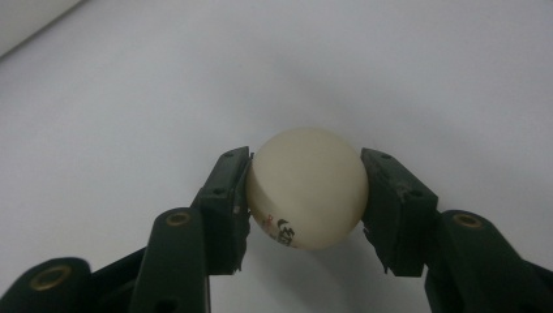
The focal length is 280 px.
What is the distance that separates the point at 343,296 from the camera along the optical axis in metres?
0.122

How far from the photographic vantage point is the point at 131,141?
0.154 m

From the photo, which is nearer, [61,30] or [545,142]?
[545,142]

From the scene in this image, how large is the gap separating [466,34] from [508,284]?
0.546 ft

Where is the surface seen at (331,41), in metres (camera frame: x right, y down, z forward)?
(0.034, -0.069, 0.170)

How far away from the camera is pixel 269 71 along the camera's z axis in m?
0.165

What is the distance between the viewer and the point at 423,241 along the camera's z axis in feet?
0.237

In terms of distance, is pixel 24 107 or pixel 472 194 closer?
pixel 472 194

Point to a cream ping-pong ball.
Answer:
(307, 187)

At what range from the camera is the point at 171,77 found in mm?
167

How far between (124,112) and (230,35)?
0.078 metres

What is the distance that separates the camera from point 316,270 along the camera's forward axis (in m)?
0.126

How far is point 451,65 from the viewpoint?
0.522ft

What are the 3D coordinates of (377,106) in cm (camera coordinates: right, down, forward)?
(5.5, -2.7, 15.3)

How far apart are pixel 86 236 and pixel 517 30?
261 millimetres

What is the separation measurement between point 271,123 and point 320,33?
0.067 meters

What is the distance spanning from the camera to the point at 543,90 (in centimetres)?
15.0

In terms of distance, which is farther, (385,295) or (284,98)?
(284,98)
